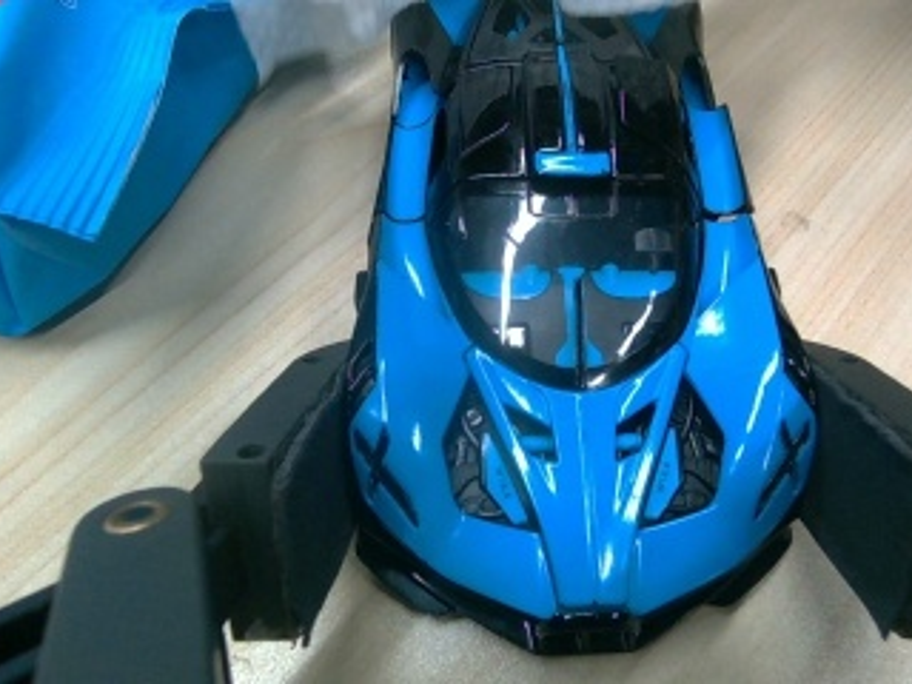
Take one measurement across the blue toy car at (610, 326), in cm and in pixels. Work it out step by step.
Real size: about 6.3 cm
Endpoints: (357, 326), (790, 326)
Size in the image = 790 - 357 = 433 px
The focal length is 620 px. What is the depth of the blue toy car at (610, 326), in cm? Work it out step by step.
Depth = focal length * real size / size in the image = 620 * 6.3 / 433 = 9.0 cm
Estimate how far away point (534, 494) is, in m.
0.083
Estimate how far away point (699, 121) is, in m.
0.114
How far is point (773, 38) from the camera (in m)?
0.169
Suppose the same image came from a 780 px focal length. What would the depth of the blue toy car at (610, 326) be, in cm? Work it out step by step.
Depth = focal length * real size / size in the image = 780 * 6.3 / 433 = 11.3 cm
